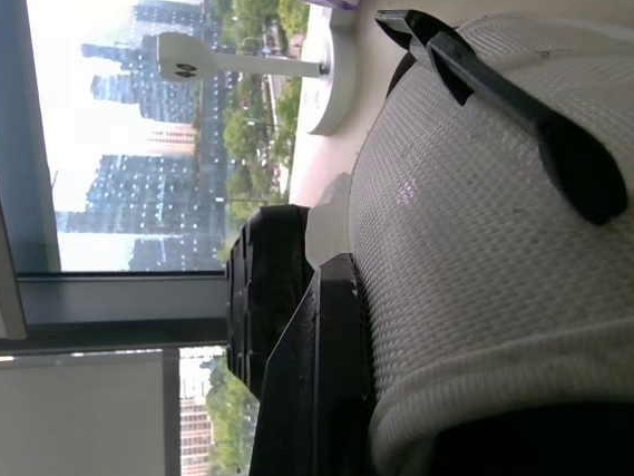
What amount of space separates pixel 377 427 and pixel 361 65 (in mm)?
353

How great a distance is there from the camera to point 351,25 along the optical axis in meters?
0.379

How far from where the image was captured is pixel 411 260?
0.066 m

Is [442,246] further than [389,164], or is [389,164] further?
[389,164]

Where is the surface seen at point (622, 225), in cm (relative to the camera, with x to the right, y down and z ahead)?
(3.9, -0.2, 5.4)

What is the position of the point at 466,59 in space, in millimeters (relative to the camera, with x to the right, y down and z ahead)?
(25, -30, 72)

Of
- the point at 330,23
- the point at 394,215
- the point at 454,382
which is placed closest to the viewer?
the point at 454,382

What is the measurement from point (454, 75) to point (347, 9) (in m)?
0.332

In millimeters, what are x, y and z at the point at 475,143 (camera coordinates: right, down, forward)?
(25, -15, 67)

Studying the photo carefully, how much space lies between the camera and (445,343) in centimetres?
5.6

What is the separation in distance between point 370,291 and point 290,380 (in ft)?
0.067

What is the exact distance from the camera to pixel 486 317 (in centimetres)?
5.5

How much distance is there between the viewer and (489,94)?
2.57 inches

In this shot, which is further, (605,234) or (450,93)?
(450,93)

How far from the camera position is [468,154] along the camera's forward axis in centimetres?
6.7

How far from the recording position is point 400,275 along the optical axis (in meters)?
0.067

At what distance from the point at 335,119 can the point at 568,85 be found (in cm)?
34.9

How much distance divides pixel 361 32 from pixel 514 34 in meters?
0.297

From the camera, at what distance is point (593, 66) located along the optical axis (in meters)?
0.074

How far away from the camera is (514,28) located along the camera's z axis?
0.095 meters

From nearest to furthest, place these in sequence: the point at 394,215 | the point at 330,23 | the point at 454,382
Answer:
the point at 454,382 → the point at 394,215 → the point at 330,23
